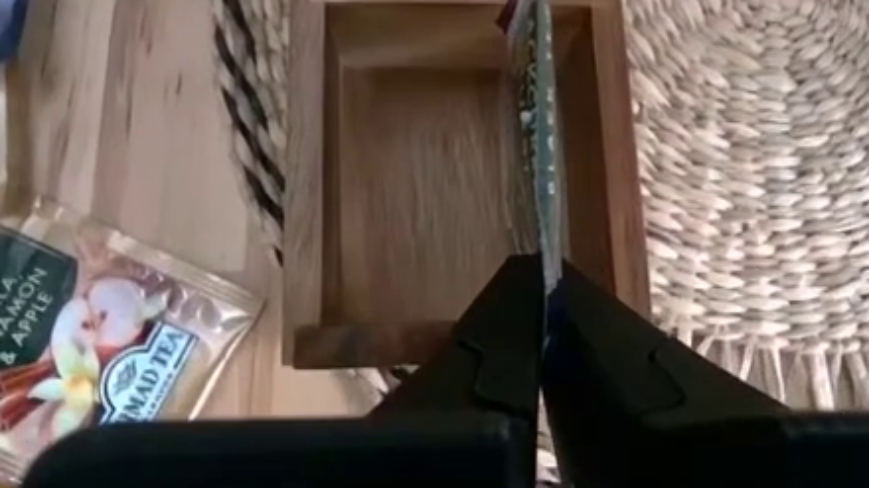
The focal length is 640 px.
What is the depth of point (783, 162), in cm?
20.5
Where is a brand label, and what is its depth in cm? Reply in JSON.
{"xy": [141, 374], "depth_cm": 17.0}
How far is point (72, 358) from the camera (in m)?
0.169
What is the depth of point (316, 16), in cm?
14.6
